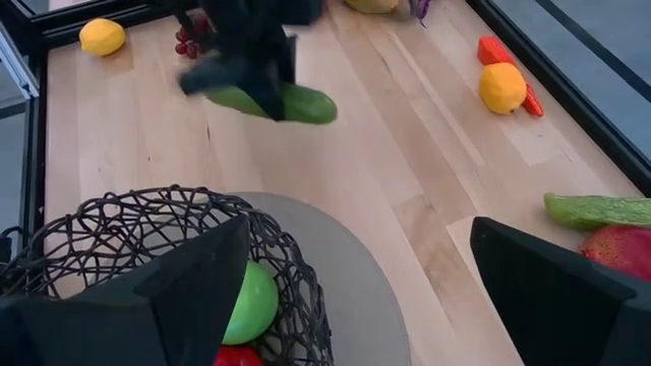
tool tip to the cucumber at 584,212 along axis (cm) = 22.5
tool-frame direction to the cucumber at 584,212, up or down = down
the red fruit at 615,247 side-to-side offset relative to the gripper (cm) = right by 27.0
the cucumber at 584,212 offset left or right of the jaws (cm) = right by 27.3
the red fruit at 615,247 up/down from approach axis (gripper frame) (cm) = down by 11.5
